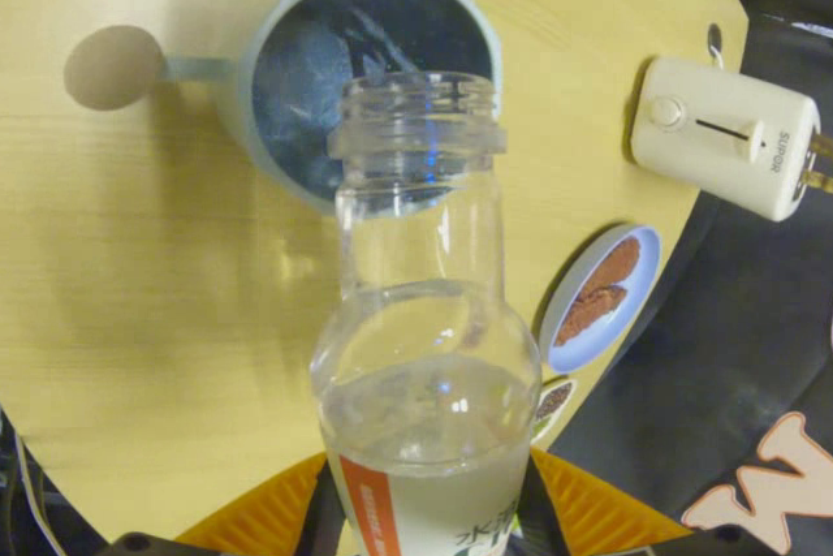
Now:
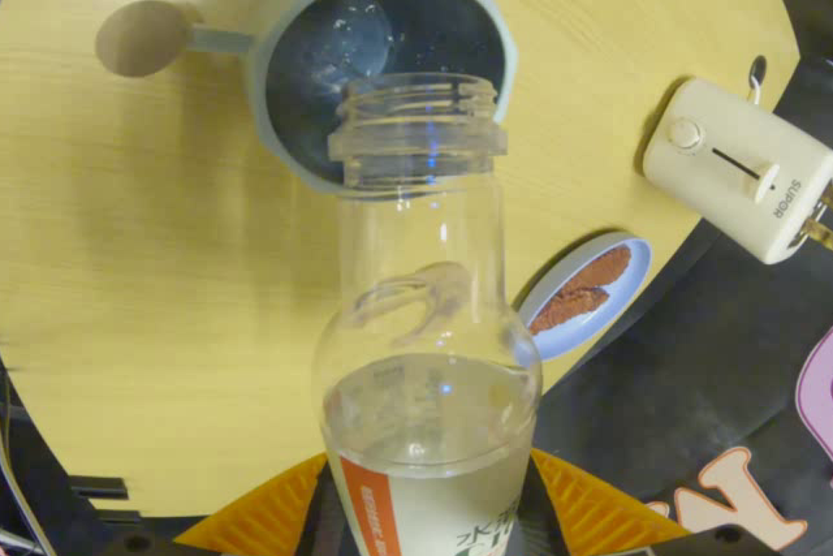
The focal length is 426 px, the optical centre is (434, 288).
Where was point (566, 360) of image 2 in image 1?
[598, 364]
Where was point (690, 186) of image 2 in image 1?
[682, 162]
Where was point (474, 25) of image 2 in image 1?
[453, 24]
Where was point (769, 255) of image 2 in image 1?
[777, 212]
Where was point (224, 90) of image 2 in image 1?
[202, 130]
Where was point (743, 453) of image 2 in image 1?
[797, 418]
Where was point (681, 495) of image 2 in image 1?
[744, 473]
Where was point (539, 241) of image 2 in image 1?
[547, 248]
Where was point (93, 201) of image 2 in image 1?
[85, 264]
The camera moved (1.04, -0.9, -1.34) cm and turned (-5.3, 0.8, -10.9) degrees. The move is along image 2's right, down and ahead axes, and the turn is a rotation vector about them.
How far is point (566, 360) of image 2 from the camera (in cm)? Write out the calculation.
In image 1: (598, 364)
Lens distortion: too large to triangulate
Depth by eye: about 67.2 cm
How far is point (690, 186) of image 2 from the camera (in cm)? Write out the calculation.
In image 1: (682, 162)
Lens distortion: too large to triangulate
Depth by eye: about 31.6 cm
